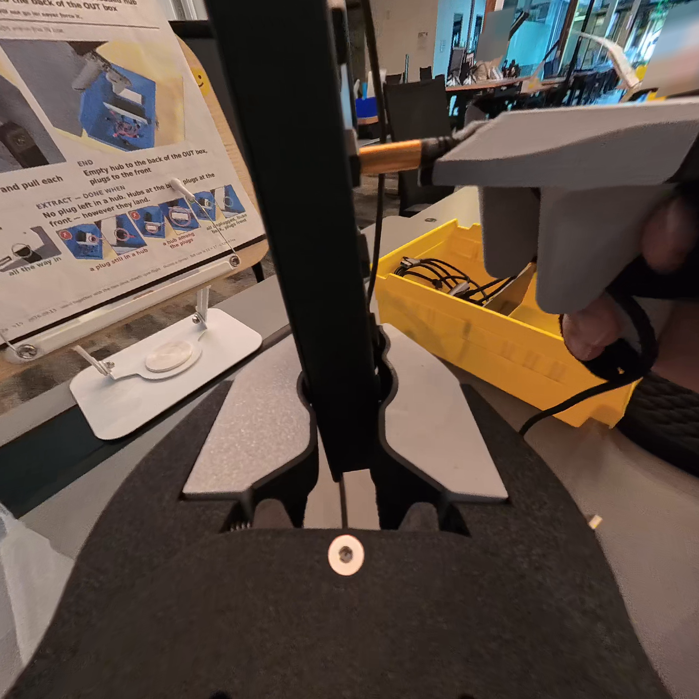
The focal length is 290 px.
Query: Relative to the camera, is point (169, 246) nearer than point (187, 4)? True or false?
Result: True
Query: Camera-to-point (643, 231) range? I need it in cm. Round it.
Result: 9
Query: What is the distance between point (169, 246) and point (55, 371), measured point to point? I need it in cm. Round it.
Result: 185
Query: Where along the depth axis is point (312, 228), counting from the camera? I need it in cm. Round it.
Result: 7
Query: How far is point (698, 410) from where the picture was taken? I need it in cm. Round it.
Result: 29
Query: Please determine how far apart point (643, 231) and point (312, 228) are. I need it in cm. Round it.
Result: 10
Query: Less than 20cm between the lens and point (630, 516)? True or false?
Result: False
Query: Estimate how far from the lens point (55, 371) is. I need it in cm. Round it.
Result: 154
